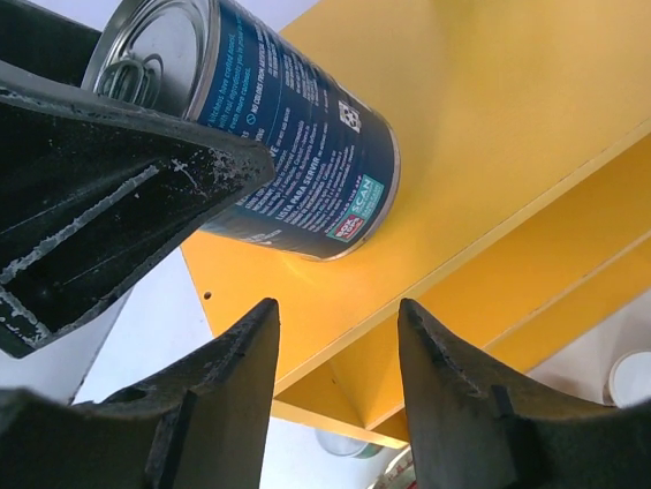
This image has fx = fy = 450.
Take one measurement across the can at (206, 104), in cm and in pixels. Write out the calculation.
Physical span ~ 13.5 cm
Edges: (106, 25), (370, 233)
Apparent span = sqrt((370 - 106)**2 + (233 - 25)**2) = 336 px
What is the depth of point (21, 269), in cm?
10.9
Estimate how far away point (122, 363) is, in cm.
72.2
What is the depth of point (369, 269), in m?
0.22
